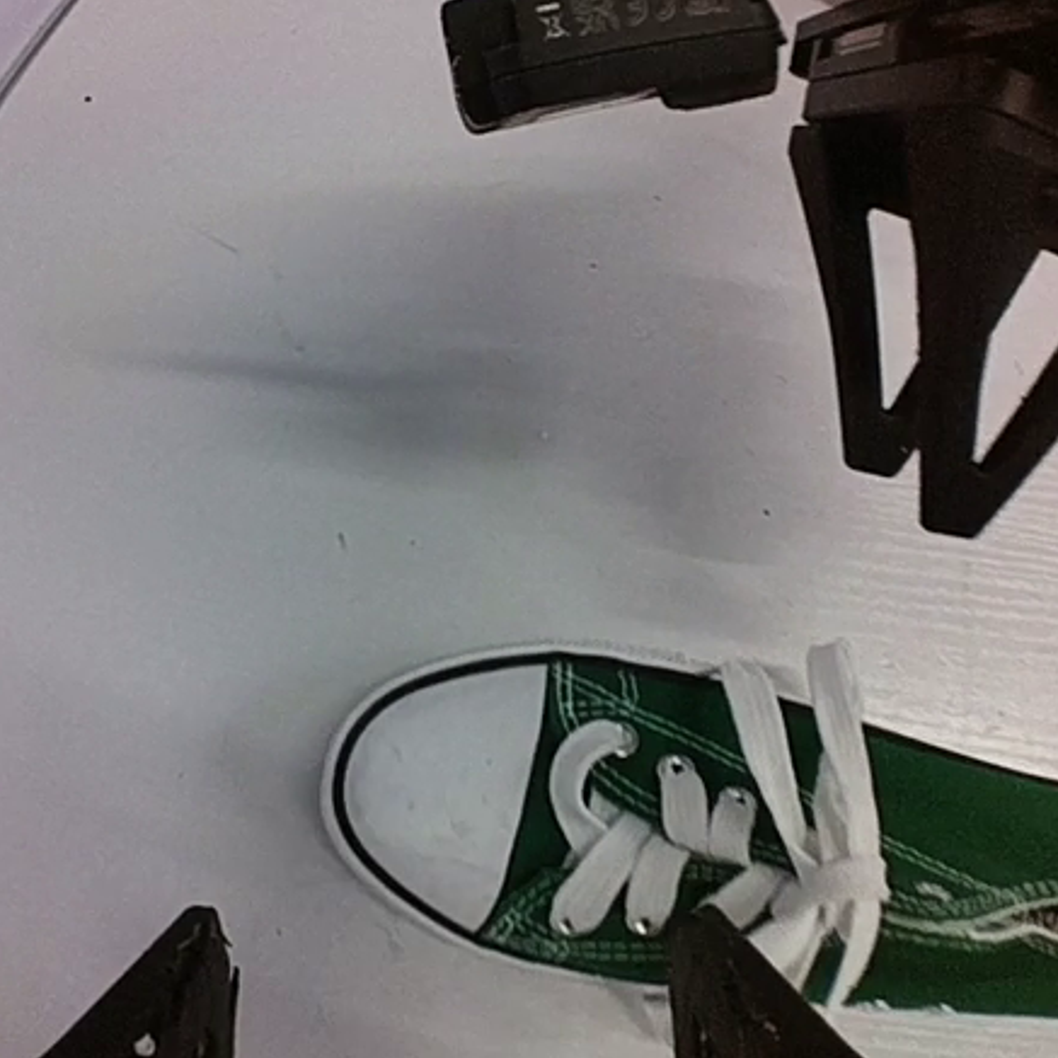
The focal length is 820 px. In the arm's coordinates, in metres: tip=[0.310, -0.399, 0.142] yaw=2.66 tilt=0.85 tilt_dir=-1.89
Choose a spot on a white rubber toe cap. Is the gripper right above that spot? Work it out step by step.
White rubber toe cap: pixel (429, 763)
Where the gripper would land: (538, 896)
Gap right in the image ~ -0.027 m
Gap up in the image ~ 0.034 m
Image right, in the arm's axes = (cos(yaw), sin(yaw)) = (cos(2.66), sin(2.66)) = (-0.886, 0.463)
Image up, in the arm's axes = (-sin(yaw), cos(yaw)) = (-0.463, -0.886)
Move = gap right * image right + gap up * image up = -0.027 * (-0.886, 0.463) + 0.034 * (-0.463, -0.886) = (0.008, -0.043) m
Goal = tip + move = (0.310, -0.399) + (0.008, -0.043) = (0.318, -0.442) m
Length of the move = sqrt(0.008**2 + (-0.043)**2) = 0.044 m
Lined up (within 0.02 m)? 0.044 >= 0.02, so no
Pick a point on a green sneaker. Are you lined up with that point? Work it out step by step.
Green sneaker: pixel (543, 805)
Where the gripper would land: (538, 896)
Gap right in the image ~ 0.000 m
Gap up in the image ~ 0.023 m
Image right, in the arm's axes = (cos(yaw), sin(yaw)) = (cos(2.66), sin(2.66)) = (-0.886, 0.463)
Image up, in the arm's axes = (-sin(yaw), cos(yaw)) = (-0.463, -0.886)
Move = gap right * image right + gap up * image up = 0.000 * (-0.886, 0.463) + 0.023 * (-0.463, -0.886) = (-0.011, -0.020) m
Goal = tip + move = (0.310, -0.399) + (-0.011, -0.020) = (0.299, -0.419) m
Length of the move = sqrt((-0.011)**2 + (-0.020)**2) = 0.023 m
Lined up (within 0.02 m)? 0.023 >= 0.02, so no
